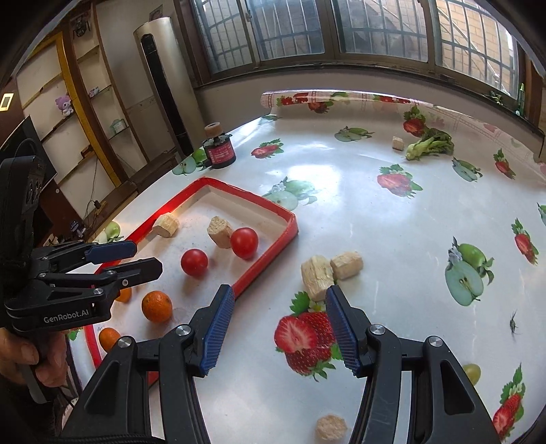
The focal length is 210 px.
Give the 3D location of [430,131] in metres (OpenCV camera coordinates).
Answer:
(0.356, -0.243, 0.351)

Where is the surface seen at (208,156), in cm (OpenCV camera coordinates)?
(-14.2, -16.1, 39.1)

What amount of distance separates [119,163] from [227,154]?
6.010 ft

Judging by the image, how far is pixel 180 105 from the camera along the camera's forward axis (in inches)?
57.68

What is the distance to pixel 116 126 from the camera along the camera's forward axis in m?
1.277

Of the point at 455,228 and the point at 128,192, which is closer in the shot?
the point at 455,228

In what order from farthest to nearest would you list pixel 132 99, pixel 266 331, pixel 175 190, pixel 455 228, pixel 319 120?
pixel 132 99 > pixel 319 120 > pixel 175 190 > pixel 455 228 > pixel 266 331

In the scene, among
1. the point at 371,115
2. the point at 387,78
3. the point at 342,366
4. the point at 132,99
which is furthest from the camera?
the point at 132,99

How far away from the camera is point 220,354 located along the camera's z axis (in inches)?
6.69

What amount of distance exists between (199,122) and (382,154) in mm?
1913

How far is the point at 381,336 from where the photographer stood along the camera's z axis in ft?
0.233

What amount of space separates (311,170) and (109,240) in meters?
0.406

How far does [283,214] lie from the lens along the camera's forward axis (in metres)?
0.243

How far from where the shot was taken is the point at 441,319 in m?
0.145

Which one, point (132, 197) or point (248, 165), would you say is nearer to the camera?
point (248, 165)

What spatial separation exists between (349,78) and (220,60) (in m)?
1.369

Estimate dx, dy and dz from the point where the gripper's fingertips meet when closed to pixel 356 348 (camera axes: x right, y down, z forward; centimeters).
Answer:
(3.0, 0.8, -5.9)

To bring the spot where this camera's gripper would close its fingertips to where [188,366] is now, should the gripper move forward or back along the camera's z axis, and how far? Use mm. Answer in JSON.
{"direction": "back", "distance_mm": 68}

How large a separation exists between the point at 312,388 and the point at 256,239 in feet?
0.526

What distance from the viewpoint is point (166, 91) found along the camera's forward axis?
1296 millimetres

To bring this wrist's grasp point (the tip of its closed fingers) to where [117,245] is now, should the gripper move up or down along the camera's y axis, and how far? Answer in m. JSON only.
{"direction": "up", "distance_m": 0.027}

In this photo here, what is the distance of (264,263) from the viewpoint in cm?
20.8

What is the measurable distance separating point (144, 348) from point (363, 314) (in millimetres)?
100

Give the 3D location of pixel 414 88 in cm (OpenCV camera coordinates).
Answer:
(73.5, -78.9, 74.4)

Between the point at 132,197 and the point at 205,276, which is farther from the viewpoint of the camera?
the point at 132,197

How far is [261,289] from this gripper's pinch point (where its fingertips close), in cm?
8.6

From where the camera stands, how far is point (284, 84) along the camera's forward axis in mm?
1198
